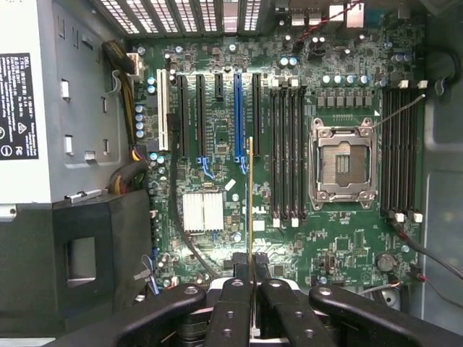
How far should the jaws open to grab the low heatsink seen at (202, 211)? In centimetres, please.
4.4 cm
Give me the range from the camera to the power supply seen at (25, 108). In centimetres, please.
17.4 cm
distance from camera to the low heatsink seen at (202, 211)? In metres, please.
0.318 m
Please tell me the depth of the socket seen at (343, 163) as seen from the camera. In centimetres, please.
31.7 cm
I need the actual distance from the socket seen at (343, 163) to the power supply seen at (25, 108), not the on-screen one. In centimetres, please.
29.2 cm
